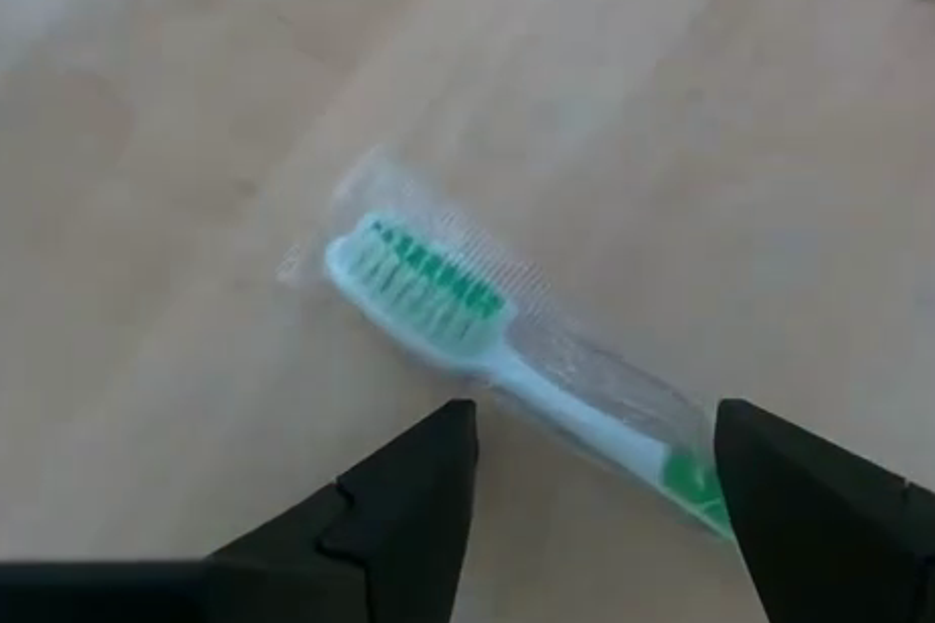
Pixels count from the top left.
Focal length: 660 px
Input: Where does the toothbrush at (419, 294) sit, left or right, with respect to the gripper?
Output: Left
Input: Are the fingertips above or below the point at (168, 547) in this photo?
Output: Above
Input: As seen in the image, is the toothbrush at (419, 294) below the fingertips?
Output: No
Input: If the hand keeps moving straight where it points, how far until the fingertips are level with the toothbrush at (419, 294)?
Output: Approximately 6 millimetres
